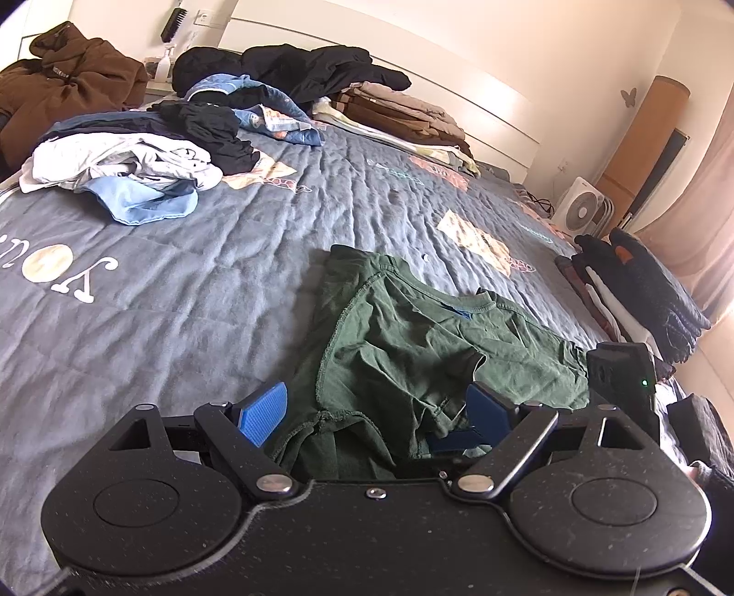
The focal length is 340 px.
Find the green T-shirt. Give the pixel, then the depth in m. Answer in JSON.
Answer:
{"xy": [413, 339], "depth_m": 0.356}

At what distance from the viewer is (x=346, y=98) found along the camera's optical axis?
1.04 meters

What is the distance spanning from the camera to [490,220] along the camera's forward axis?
3.061ft

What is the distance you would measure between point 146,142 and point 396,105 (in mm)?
999

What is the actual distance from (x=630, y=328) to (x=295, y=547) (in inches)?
33.77

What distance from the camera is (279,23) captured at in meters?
1.10

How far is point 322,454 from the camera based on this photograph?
0.741 ft

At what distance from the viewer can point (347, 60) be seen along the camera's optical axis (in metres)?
1.00

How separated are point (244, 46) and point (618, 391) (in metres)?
1.72

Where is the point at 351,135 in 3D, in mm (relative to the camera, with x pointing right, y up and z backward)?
(-82, 557, -1045)

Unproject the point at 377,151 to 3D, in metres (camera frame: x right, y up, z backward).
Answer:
(0.005, 0.470, -0.998)

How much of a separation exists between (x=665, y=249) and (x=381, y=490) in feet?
6.41

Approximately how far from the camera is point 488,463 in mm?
68

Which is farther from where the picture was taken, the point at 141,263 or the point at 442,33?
the point at 442,33

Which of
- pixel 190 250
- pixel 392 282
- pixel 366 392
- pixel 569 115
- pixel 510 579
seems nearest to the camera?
pixel 510 579

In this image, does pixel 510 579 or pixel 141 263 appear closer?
pixel 510 579

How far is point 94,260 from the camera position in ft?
0.84

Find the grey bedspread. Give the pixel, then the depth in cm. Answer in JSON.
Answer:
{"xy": [184, 284], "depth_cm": 29.3}

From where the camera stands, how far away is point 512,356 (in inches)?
16.56
